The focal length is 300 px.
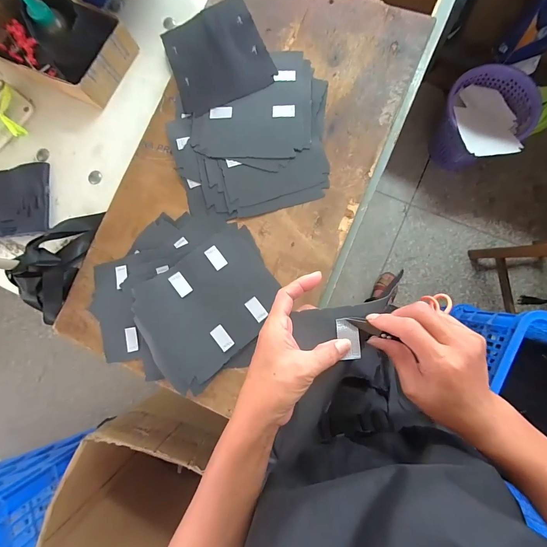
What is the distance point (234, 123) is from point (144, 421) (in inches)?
29.41

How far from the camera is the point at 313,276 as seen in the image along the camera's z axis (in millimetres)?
287

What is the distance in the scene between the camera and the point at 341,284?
126.6cm

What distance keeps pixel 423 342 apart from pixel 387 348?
4.6 cm

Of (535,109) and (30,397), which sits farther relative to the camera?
(30,397)

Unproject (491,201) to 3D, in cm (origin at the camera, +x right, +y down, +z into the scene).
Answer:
(88.5, -29.3, 116.6)

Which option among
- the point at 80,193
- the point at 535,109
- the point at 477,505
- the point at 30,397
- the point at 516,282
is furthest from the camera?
the point at 30,397

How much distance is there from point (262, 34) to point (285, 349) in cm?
55.3

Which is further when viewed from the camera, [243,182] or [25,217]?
[25,217]

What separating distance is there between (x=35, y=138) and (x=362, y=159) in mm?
599

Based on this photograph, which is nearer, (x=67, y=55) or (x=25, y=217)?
(x=67, y=55)

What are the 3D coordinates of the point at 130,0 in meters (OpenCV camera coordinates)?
(-0.279, -0.534, 0.568)

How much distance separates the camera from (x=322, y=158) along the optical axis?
0.477 meters

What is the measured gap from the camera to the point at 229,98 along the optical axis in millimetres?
493

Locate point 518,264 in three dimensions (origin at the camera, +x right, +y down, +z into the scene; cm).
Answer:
(100.6, -3.8, 118.5)

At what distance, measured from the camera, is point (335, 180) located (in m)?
0.477

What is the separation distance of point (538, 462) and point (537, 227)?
56.20 inches

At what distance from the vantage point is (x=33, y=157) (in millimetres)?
556

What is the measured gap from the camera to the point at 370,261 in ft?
4.096

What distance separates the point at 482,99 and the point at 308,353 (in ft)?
4.158

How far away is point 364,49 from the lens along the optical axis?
49.5cm

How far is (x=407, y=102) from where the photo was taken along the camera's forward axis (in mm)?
486

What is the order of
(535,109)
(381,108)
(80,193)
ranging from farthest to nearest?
(535,109) → (80,193) → (381,108)
